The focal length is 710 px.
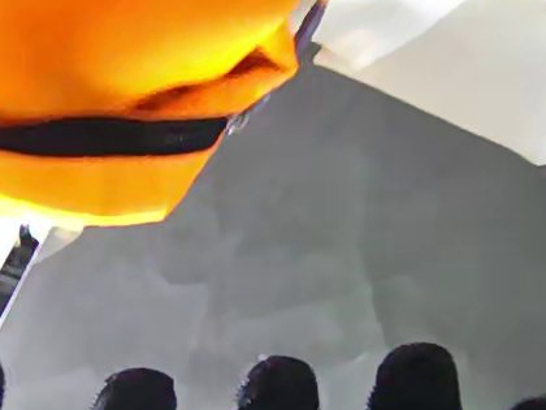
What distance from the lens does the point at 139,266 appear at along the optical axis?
0.917 m

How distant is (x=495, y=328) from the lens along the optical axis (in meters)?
0.613

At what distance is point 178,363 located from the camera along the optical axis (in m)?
0.808

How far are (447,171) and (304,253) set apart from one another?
6.50 inches

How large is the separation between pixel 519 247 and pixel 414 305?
0.338 feet

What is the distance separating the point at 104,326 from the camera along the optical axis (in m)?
0.918

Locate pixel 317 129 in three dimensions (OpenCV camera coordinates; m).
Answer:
(0.049, -0.082, 0.833)

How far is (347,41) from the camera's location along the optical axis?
87.1 centimetres

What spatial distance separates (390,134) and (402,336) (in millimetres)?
226

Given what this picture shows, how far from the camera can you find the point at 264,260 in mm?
792

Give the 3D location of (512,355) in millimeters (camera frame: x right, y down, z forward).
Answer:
(198, 127, 595)

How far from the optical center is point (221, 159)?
35.66 inches

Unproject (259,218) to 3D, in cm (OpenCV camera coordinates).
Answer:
(-1.7, 1.7, 82.2)

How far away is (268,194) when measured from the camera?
83.0 centimetres

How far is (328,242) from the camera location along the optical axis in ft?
2.466
